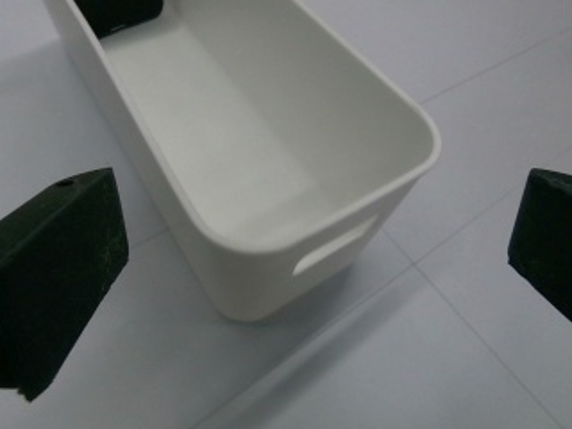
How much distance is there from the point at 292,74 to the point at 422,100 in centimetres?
13.3

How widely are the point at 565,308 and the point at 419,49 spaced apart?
12.05 inches

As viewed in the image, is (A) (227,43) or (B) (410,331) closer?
(B) (410,331)

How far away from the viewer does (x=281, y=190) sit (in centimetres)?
23.2

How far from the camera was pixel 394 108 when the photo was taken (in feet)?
0.511

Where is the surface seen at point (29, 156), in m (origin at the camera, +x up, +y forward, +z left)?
(0.034, 0.228, 0.151)

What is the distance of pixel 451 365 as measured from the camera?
19.0 centimetres

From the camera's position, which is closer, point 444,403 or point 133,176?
point 444,403

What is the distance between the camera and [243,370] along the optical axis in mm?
178

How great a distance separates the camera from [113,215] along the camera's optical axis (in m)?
0.086

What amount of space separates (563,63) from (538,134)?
11.0 centimetres

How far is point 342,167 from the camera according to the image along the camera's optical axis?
0.669ft

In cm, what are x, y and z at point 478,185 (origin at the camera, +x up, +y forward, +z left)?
(2.0, 25.5, -12.8)

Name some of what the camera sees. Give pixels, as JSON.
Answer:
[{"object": "phone case", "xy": [122, 11]}]

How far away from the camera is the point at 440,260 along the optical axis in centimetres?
22.2

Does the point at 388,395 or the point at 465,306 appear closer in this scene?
the point at 388,395

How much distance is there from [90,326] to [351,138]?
0.500 ft

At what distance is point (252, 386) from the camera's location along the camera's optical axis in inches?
6.89
